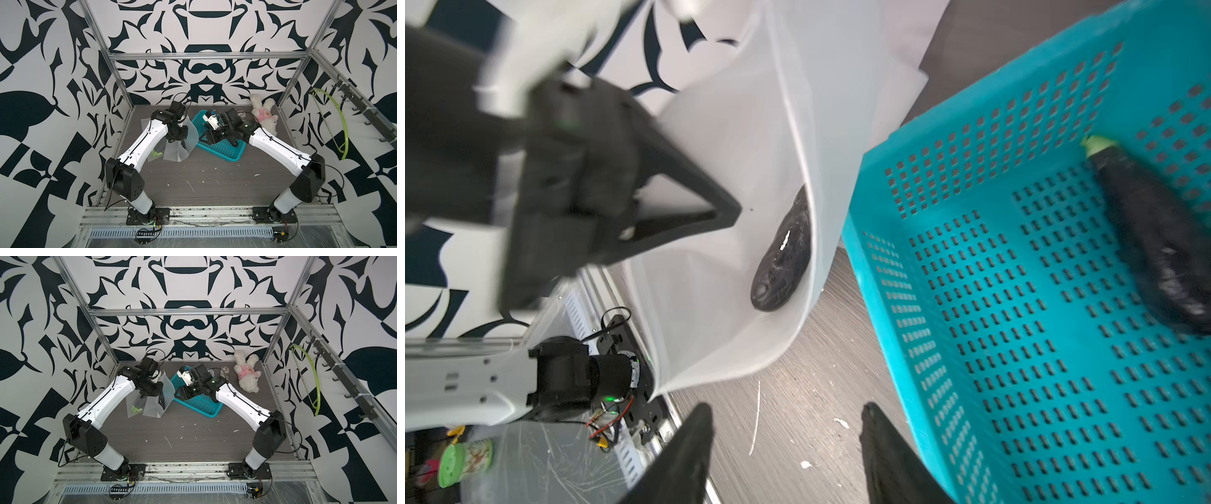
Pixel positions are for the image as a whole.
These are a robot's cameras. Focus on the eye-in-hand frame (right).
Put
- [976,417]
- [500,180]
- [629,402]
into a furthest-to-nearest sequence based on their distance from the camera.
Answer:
[629,402] > [976,417] > [500,180]

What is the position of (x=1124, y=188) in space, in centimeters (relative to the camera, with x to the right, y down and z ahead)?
(25.3, -4.7, 21.5)

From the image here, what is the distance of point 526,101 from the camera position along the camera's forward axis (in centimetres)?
9.6

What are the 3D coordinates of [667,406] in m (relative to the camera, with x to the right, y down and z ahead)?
(-0.184, 0.208, 0.414)

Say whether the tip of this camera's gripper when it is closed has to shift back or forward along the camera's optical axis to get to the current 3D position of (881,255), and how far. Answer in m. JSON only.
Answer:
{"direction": "forward", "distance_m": 0.153}

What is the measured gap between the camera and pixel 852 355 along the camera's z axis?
310 millimetres

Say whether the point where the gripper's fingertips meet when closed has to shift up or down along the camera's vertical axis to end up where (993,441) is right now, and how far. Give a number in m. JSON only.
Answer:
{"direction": "down", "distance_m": 0.097}

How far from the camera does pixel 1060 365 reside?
9.09 inches

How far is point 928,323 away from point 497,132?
304 mm

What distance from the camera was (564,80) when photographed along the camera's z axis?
107 mm

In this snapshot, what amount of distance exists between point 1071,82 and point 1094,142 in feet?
0.240

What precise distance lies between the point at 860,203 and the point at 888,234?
5.7cm

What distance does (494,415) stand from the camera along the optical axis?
11.43 inches

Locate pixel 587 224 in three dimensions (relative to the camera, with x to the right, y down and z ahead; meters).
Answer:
(-0.065, -0.009, 0.090)

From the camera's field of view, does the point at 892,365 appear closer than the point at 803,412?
Yes

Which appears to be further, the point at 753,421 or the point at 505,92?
the point at 753,421

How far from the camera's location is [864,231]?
0.240m

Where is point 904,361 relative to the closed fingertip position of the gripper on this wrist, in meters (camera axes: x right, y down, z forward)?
(0.075, 0.016, 0.095)

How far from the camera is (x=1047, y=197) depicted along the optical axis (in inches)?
10.15

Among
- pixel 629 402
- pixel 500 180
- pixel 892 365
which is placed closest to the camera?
pixel 500 180

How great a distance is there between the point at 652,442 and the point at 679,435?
42.7cm

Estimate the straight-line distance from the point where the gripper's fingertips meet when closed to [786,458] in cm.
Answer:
27.9

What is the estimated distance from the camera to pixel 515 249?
0.275ft

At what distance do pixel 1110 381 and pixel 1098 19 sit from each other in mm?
236

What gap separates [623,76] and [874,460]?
0.605 m

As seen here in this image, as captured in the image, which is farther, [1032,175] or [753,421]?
[753,421]

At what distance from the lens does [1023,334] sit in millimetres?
244
